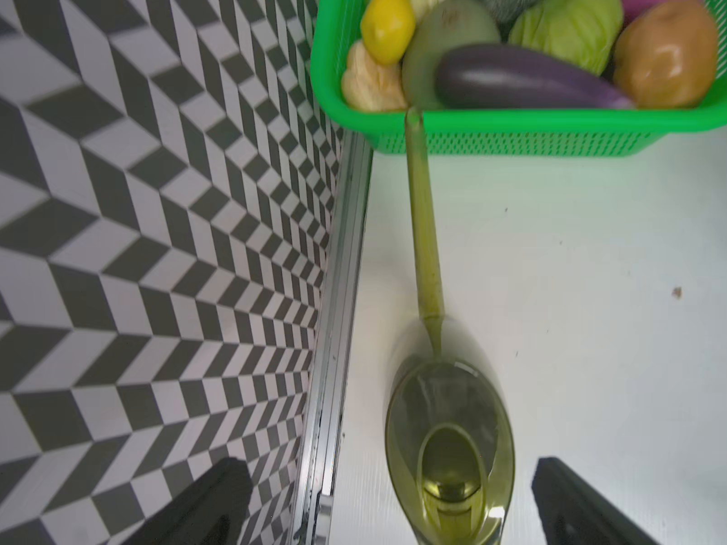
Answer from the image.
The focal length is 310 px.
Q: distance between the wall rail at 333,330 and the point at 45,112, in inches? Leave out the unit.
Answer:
11.3
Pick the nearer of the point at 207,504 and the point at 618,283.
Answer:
point at 207,504
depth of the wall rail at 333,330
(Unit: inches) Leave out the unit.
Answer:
14.4
